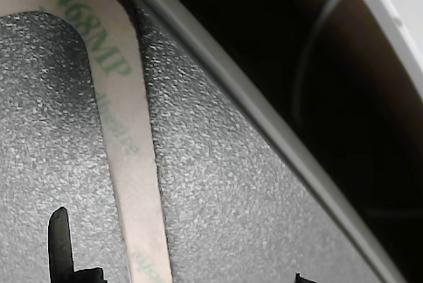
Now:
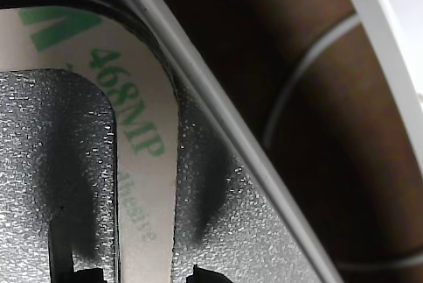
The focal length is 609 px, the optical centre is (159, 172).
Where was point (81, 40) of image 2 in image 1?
out of view
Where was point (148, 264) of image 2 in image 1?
[135, 175]
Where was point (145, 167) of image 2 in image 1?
[117, 86]
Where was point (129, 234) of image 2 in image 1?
[115, 149]
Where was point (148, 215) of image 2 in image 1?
[127, 129]
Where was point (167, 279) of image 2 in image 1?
[156, 190]
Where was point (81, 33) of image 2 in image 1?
out of view
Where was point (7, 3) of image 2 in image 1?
out of view
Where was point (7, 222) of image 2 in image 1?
[16, 154]
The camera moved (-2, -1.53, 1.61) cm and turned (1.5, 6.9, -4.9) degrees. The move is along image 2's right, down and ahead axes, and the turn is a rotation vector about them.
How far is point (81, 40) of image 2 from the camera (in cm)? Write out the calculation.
Match in image 1: out of view, so can't triangulate
Depth ≈ 9.6 cm
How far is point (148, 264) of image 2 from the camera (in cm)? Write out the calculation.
Match in image 1: (135, 175)
Lens distortion: small
Without the rotation = (135, 175) rotated by (-1.5, -6.9, 4.9) degrees = (60, 186)
Shift in x = 60 − 148 = -88 px
Pixels from centre = 60 − 159 = -99 px
Depth = (focal length × move right − pixels from centre × move ahead) / shift = (609 × (-2) − (-99) × 1.61) / (-88) = (-1218 − (-159.39)) / (-88) = -1058.61 / (-88) = 12.0 cm
